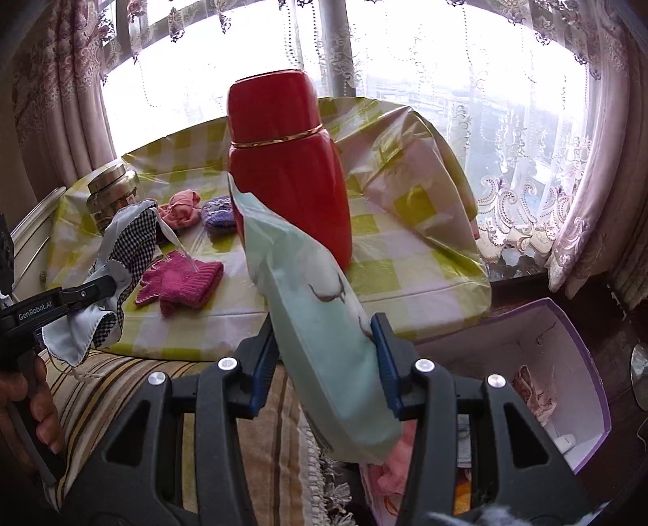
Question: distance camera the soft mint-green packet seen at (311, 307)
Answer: Approximately 90mm

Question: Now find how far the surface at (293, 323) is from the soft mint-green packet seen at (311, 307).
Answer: Approximately 10mm

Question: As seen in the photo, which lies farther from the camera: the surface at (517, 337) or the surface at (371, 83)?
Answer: The surface at (371, 83)

